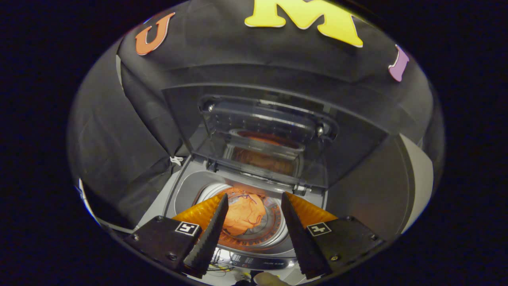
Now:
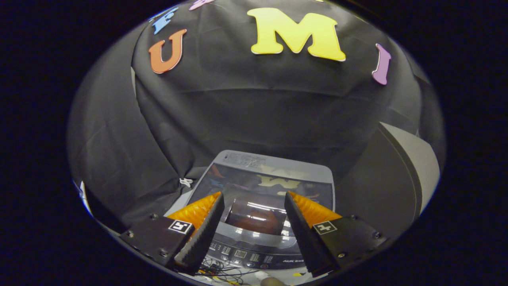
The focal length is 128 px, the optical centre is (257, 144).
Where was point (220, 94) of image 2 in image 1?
[206, 69]
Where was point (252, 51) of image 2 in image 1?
[246, 23]
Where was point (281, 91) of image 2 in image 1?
[279, 67]
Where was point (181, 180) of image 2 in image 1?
[172, 159]
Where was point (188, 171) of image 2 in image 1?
[178, 149]
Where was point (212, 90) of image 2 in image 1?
[198, 65]
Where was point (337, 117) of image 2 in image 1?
[341, 104]
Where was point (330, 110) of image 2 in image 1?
[335, 95]
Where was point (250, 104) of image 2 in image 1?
[241, 80]
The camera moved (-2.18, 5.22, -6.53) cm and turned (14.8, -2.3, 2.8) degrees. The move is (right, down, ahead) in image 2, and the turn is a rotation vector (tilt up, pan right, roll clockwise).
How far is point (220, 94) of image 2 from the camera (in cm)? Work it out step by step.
Match in image 1: (206, 69)
Lens distortion: too large to triangulate
Depth by eye ≈ 54.1 cm
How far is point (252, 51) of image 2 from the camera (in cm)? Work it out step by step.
Match in image 1: (246, 23)
Lens distortion: too large to triangulate
Depth by eye ≈ 36.4 cm
